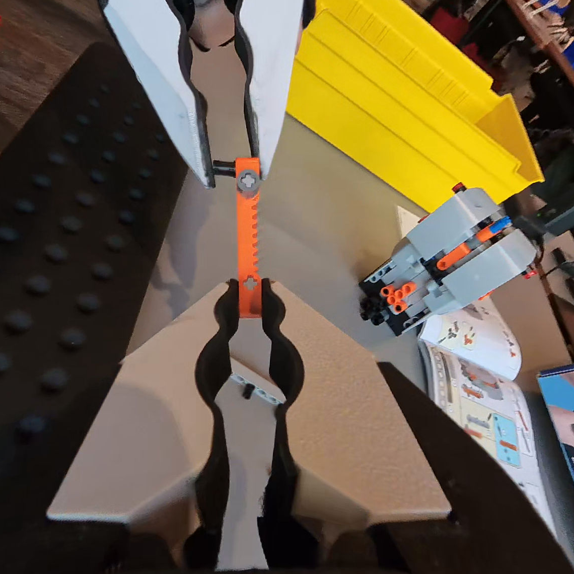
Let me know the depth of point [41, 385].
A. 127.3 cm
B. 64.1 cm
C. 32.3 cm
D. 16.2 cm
D
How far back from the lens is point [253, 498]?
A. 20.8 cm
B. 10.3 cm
A
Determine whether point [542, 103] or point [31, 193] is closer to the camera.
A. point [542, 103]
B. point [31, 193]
B
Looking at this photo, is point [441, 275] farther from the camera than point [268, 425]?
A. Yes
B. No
A
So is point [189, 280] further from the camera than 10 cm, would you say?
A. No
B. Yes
B
